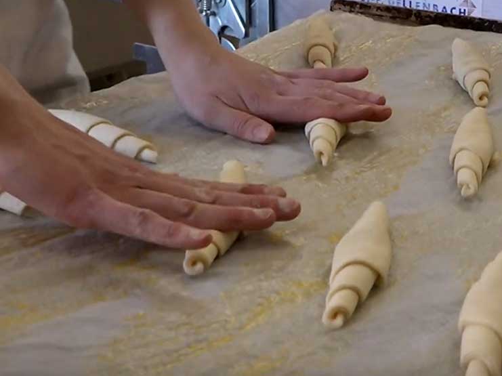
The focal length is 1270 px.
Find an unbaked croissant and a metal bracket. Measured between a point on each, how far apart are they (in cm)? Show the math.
Unbaked croissant: at (358, 265), depth ≈ 91.8 cm
Metal bracket: at (226, 16), depth ≈ 160.2 cm
Difference in the image plane ≈ 30.0 cm
Depth difference = 160.2 − 91.8 = 68.4 cm
Straight-line distance = √(difference in the image plane² + depth difference²) = √(30.0² + 68.4²) = 74.7 cm
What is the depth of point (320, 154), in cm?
108.4
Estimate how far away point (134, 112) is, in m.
1.172
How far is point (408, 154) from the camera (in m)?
1.107
